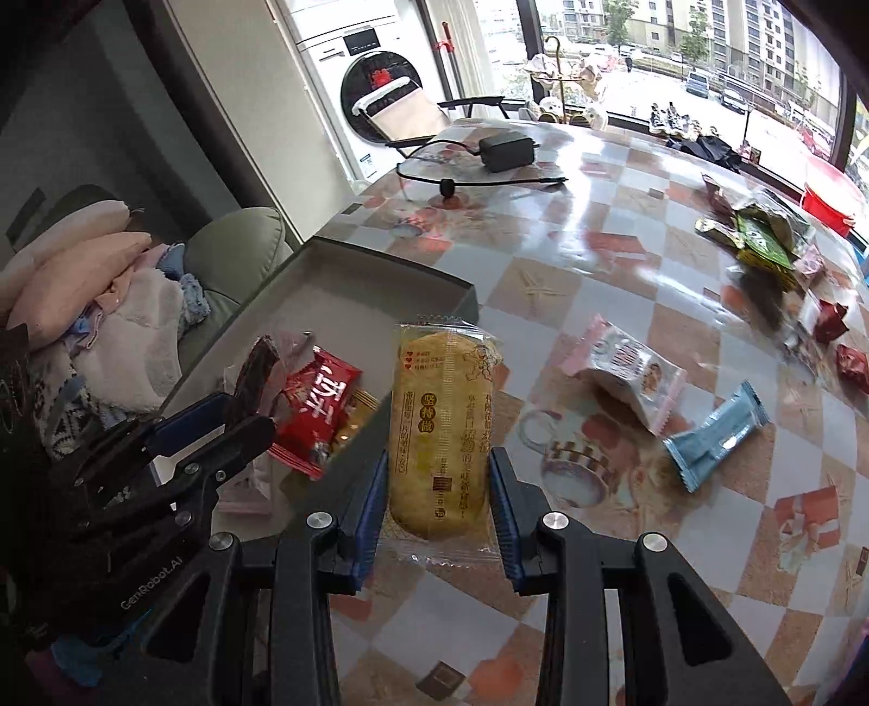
Prompt: For an arm entering from the right edge of the camera's view, which of the pink-white packet at (625, 370) or the sausage is first in line?
A: the sausage B: the pink-white packet
Response: B

Prompt: If you cut out the yellow cake packet at (443, 424) and the blue packet at (717, 435) and pasted them in a row reversing their left-to-right order, which would be leftmost, the yellow cake packet at (443, 424) or the blue packet at (717, 435)?
A: the blue packet B: the yellow cake packet
Response: A

Prompt: If the sausage and the pink-white packet at (625, 370) traded places, would the pink-white packet at (625, 370) end up to the right or left of the sausage?
A: left B: right
Response: A

Prompt: In a depth image where larger numbers mean farther from the camera, which would have the smaller value, the yellow cake packet at (443, 424) or the pink-white packet at (625, 370)?
A: the pink-white packet B: the yellow cake packet
Response: B

Prompt: Assuming the sausage and the yellow cake packet at (443, 424) were identical in real size, which would cover fewer pixels, the sausage or the yellow cake packet at (443, 424)?
A: the yellow cake packet B: the sausage
Response: B

